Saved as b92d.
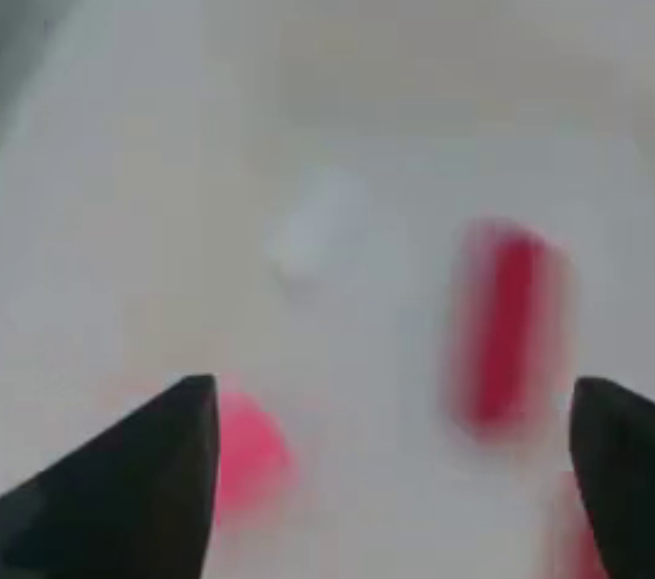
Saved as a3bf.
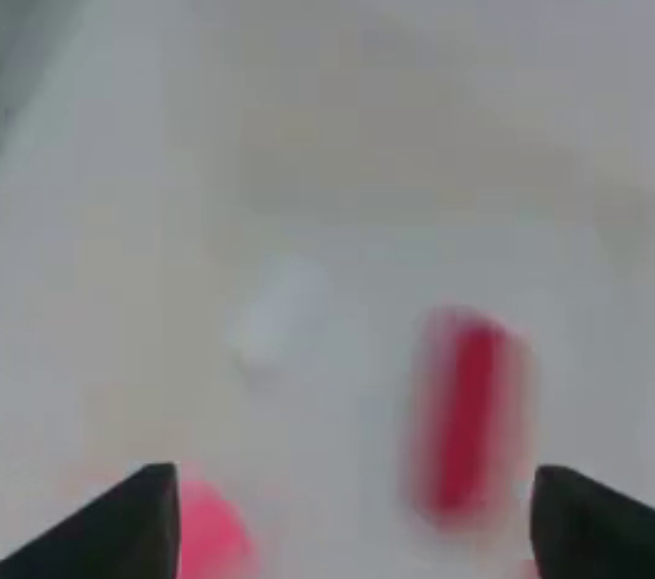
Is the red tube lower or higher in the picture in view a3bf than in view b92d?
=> Lower
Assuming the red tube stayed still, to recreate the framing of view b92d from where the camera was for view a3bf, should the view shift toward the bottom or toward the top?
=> Toward the bottom
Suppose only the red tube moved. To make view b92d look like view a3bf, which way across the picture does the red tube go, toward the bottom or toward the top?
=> Toward the bottom
